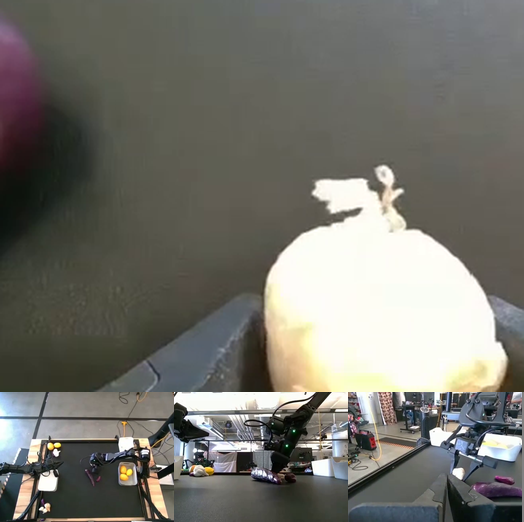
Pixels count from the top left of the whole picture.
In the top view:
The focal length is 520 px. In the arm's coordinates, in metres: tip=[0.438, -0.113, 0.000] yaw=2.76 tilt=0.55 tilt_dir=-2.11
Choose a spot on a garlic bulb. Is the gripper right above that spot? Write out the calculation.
Garlic bulb: pixel (378, 357)
Going straight down, the gripper lands at: (380, 329)
Offset right in the image ≈ -0.004 m
Offset up in the image ≈ -0.005 m
Image right, in the arm's axes = (cos(yaw), sin(yaw)) = (cos(2.76), sin(2.76)) = (-0.928, 0.372)
Image up, in the arm's axes = (-sin(yaw), cos(yaw)) = (-0.372, -0.928)
Move = offset right × image right + offset up × image up = -0.004 × (-0.928, 0.372) + (-0.005) × (-0.372, -0.928) = (0.006, 0.003) m
Target = tip + move = (0.438, -0.113) + (0.006, 0.003) = (0.444, -0.110) m
Distance to move = √(0.006² + 0.003²) = 0.007 m
Lined up (within 0.02 m)? 0.007 < 0.02, so yes
